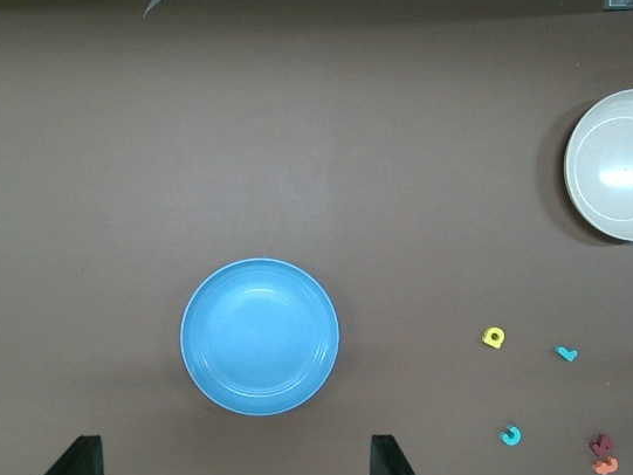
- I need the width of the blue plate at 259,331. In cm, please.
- 19.6 cm.
